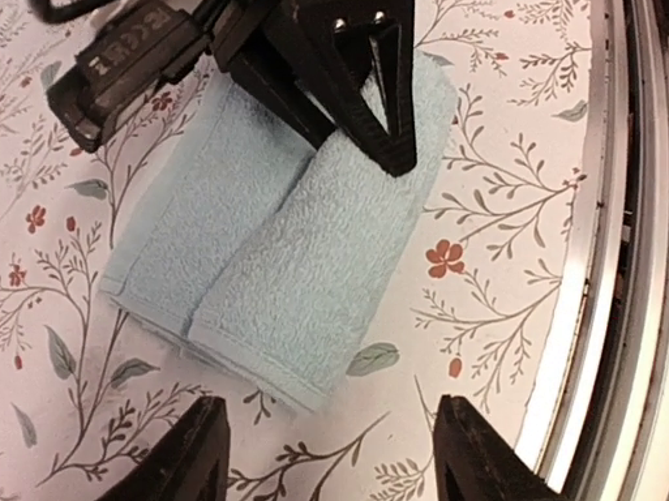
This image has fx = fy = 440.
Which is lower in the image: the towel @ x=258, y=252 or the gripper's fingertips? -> the gripper's fingertips
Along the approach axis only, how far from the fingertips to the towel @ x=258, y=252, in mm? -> 70
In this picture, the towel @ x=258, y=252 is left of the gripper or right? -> left
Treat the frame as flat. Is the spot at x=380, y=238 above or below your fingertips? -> above
